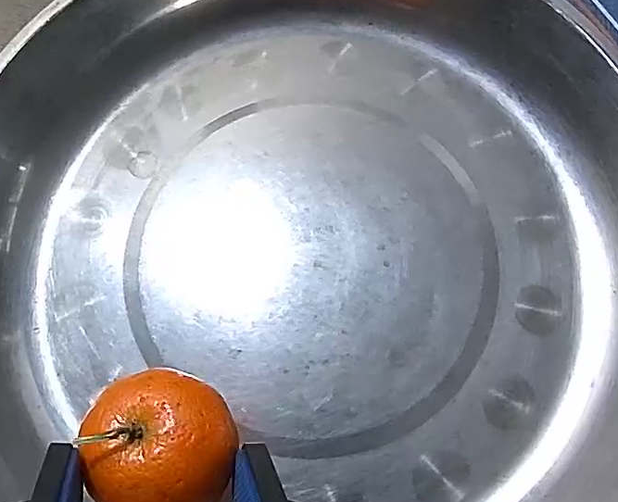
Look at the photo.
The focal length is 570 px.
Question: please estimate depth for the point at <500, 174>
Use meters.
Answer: The depth is 0.177 meters.

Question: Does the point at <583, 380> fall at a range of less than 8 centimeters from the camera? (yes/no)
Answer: no

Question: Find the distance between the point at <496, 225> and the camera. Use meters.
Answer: Somewhere near 0.172 meters.

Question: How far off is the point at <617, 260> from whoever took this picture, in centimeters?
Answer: Looks like 15.9 centimeters.

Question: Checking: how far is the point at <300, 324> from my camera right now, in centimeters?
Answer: Around 16.4 centimeters.

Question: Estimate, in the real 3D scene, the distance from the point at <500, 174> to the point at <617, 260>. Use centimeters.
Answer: approx 4.6 centimeters

